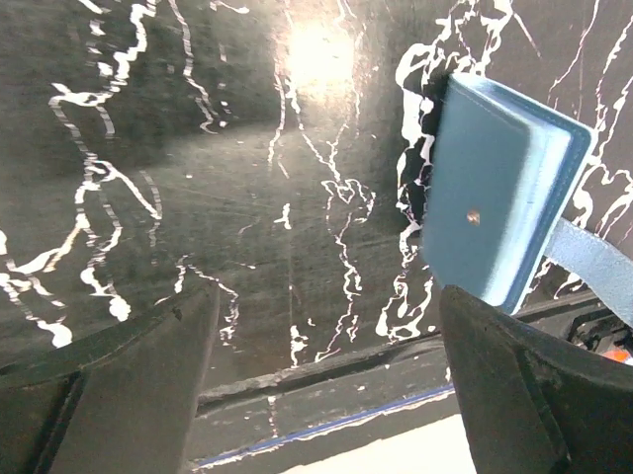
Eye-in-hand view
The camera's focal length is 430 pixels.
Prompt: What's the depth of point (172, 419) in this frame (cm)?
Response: ~11.2 cm.

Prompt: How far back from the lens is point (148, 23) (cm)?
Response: ~16.0 cm.

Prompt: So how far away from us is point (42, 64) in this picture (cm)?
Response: ~15.8 cm.

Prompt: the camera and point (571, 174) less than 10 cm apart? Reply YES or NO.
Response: NO.

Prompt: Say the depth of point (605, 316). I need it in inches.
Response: ~16.0 in.

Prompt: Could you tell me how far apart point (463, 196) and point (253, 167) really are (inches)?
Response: ~4.1 in.

